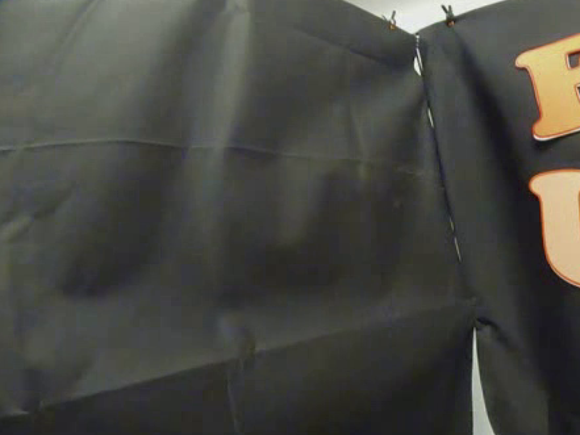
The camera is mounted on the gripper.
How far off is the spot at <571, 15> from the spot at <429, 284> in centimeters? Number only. 94
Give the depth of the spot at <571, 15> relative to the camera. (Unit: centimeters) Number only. 86
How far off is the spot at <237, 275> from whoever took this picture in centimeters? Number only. 69
